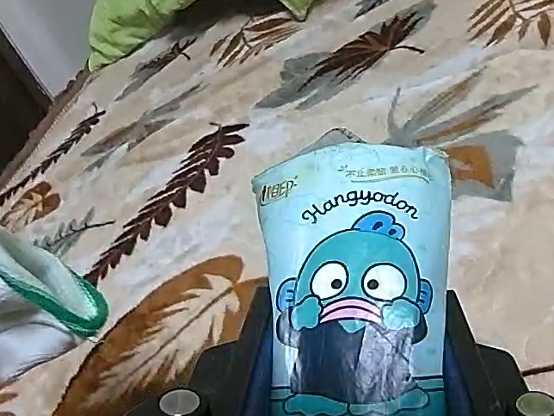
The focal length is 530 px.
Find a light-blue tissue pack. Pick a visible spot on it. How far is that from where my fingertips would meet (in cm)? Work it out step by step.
Where the fingertips would meet: pixel (355, 308), depth: about 12.9 cm
Light-blue tissue pack: pixel (353, 220), depth: about 10.9 cm
Forward = object depth - fingertip depth = 10.9 - 12.9 = -2.0 cm
Right of the fingertips: about -0.1 cm
Down from the fingertips: about -2.5 cm
Total distance = sqrt(forward^2 + right^2 + down^2) = sqrt((-2.0)^2 + (-0.1)^2 + (-2.5)^2) = 3.2 cm
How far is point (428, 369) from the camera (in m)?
0.10
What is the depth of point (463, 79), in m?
0.38
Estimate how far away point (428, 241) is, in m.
0.11
